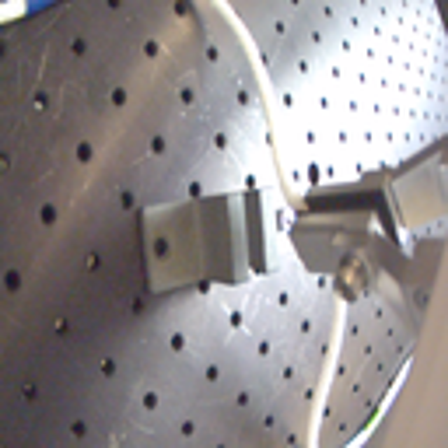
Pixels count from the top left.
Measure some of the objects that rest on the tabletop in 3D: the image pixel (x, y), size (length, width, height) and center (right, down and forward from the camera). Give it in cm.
- metal bracket: [225, 239], [5.1, 2.9, 2.9], [-0.7, 0.6, 16.1] cm

